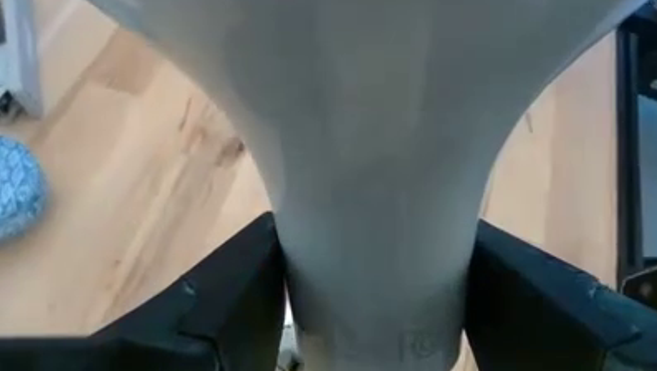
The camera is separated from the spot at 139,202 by 35 centimetres.
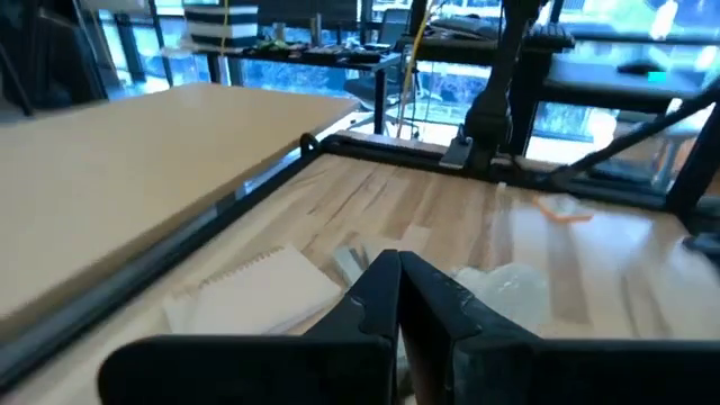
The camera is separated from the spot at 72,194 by 63 centimetres.
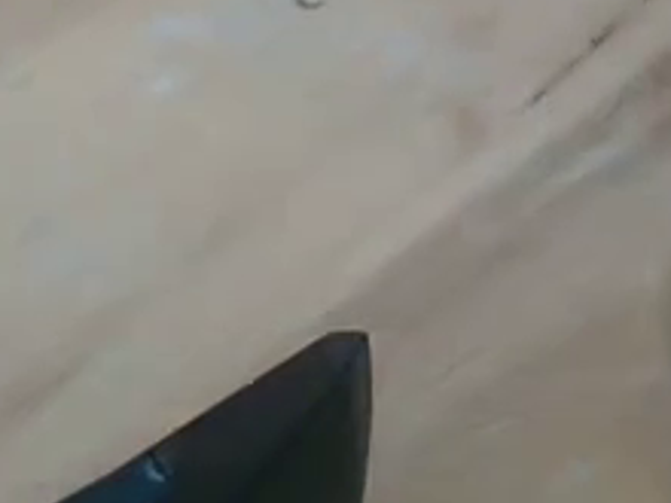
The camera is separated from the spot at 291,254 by 12 centimetres.
